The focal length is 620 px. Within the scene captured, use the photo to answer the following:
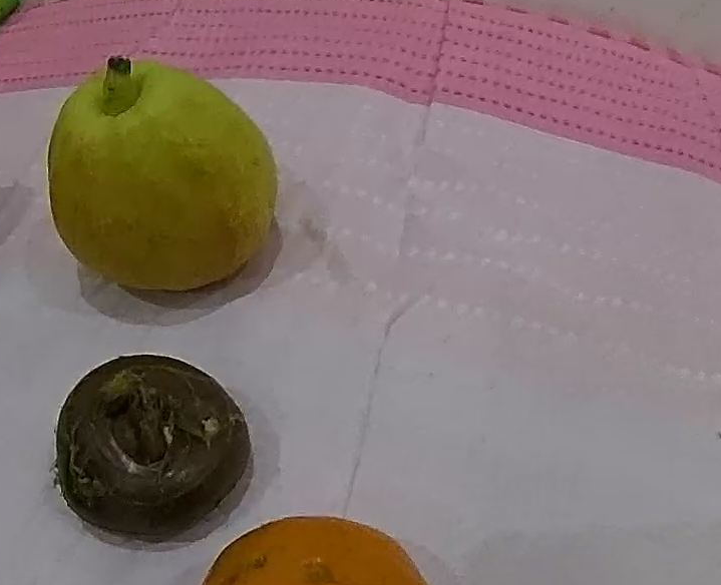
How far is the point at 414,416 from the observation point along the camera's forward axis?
149 millimetres

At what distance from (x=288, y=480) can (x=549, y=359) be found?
0.079 meters

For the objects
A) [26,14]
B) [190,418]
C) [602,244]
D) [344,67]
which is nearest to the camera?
[190,418]

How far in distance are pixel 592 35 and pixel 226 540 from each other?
13.49 inches

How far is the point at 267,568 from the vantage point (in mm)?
91

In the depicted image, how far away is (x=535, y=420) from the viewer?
0.492ft

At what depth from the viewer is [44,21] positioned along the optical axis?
36.1 cm

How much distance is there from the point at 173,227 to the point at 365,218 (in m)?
0.070

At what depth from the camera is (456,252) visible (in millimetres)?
191

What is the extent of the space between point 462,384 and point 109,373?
0.087m

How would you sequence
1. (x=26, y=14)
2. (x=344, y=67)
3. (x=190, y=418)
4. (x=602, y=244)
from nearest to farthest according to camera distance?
(x=190, y=418) < (x=602, y=244) < (x=344, y=67) < (x=26, y=14)

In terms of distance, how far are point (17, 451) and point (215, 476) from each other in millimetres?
60

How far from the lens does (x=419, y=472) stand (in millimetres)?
138

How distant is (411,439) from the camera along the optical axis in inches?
5.69

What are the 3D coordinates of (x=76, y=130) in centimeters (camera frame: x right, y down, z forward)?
(-6.9, -4.4, 14.1)

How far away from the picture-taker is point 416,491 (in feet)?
0.442

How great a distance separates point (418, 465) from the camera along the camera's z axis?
5.50 inches

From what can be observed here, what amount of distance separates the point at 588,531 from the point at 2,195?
0.757ft

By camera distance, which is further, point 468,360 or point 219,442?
point 468,360

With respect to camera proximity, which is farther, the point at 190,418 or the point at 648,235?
the point at 648,235

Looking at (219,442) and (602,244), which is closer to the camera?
(219,442)

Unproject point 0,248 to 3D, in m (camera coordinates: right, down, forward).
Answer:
(-0.123, -0.021, 0.190)

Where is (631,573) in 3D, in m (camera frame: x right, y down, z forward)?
(0.065, 0.060, 0.122)
